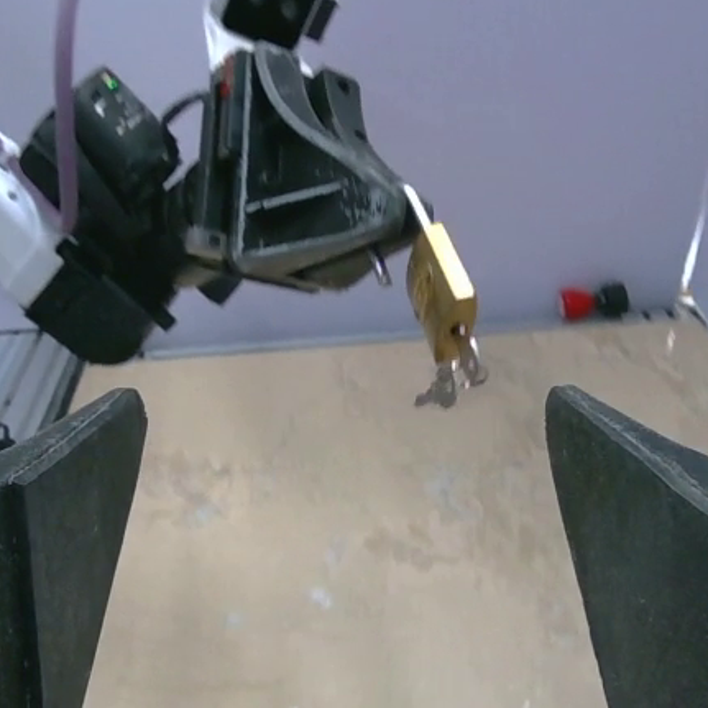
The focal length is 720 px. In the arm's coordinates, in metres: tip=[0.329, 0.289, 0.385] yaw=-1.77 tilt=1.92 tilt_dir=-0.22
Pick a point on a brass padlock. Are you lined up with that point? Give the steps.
Brass padlock: at (441, 294)
Spot straight below the gripper: below the picture
Error right in the picture ≈ 0.029 m
Error up in the picture ≈ 0.076 m
Picture right, in the arm's axes = (cos(yaw), sin(yaw)) = (cos(-1.77), sin(-1.77)) = (-0.198, -0.980)
Picture up, in the arm's axes = (-sin(yaw), cos(yaw)) = (0.980, -0.198)
Move = error right × picture right + error up × picture up = 0.029 × (-0.198, -0.980) + 0.076 × (0.980, -0.198) = (0.069, -0.043) m
Goal = tip + move = (0.329, 0.289) + (0.069, -0.043) = (0.398, 0.246) m
Distance to move = √(0.069² + (-0.043)²) = 0.081 m
Lined up (within 0.02 m)? 0.081 ≥ 0.02, so no
